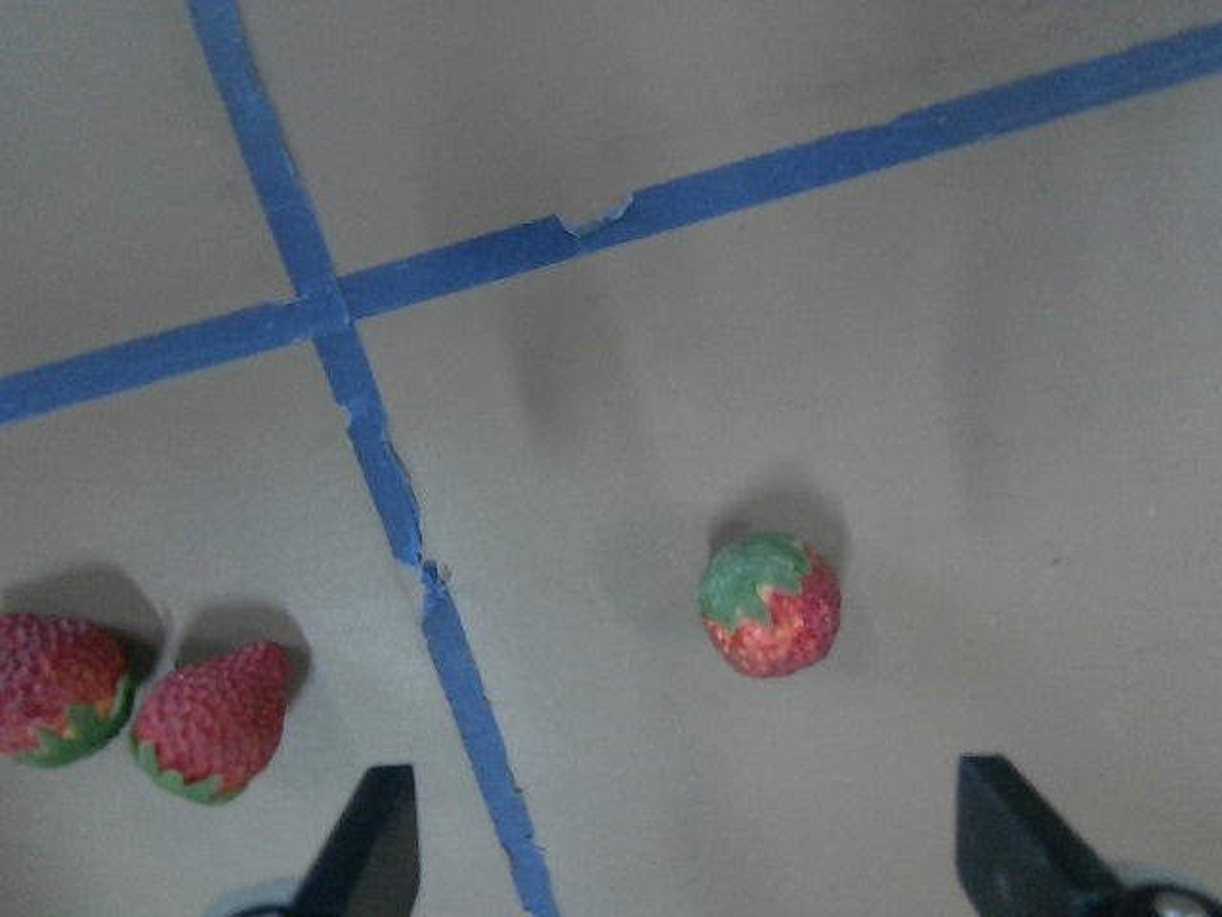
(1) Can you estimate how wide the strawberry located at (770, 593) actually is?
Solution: 0.030 m
